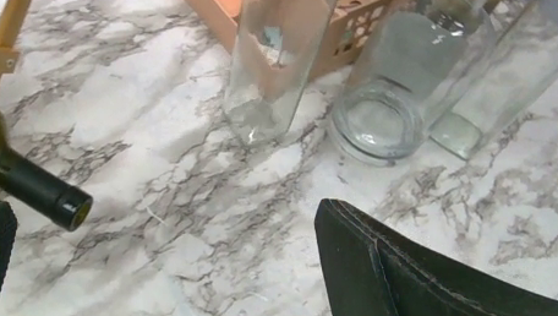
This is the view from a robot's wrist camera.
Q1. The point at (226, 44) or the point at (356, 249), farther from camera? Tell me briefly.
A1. Looks like the point at (226, 44).

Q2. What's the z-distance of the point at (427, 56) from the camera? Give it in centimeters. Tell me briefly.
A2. The depth is 44.6 centimeters.

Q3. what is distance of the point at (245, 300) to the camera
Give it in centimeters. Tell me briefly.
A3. Its depth is about 43.1 centimeters.

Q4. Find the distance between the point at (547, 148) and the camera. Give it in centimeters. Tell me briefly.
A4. Maybe 60.1 centimeters.

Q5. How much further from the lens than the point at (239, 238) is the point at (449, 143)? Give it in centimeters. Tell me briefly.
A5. 11.3 centimeters more distance.

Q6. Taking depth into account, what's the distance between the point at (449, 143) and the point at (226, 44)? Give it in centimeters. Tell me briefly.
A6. About 25.0 centimeters apart.

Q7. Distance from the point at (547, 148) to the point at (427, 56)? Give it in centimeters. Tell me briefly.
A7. About 23.3 centimeters apart.

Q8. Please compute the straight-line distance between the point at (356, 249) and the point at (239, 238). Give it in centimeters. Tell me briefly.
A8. It comes to 34.3 centimeters.

